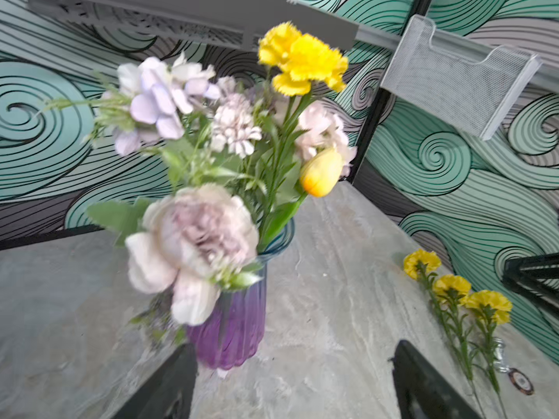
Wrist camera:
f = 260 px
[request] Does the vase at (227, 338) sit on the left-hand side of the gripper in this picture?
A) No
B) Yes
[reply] B)
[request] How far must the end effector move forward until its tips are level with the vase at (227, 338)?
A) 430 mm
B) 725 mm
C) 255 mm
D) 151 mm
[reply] D)
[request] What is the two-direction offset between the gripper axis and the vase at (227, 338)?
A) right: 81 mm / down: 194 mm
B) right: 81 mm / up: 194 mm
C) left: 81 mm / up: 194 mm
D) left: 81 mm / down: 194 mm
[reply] D)
